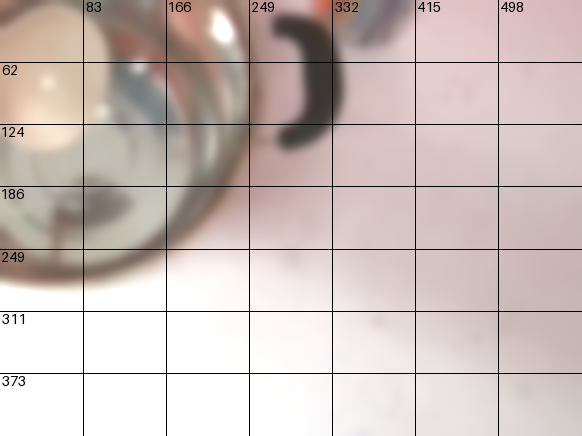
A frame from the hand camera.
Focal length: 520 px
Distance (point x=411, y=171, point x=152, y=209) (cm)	21
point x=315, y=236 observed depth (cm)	44
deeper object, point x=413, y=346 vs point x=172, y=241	point x=413, y=346
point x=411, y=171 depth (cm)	47
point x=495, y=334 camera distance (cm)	45
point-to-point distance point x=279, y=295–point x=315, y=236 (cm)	5
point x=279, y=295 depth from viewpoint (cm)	42
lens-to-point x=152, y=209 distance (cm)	42
